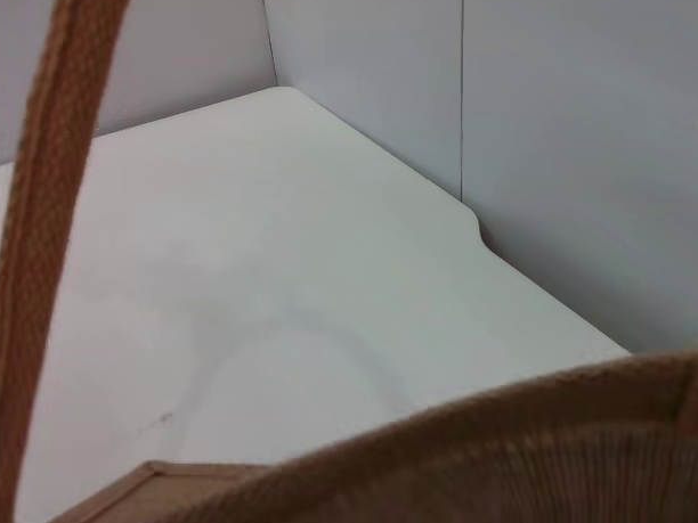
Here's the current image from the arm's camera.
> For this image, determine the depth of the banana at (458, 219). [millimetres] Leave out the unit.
Not in the image
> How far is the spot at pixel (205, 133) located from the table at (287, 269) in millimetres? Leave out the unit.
305
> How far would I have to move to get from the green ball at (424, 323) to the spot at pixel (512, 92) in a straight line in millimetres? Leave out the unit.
Not in this picture
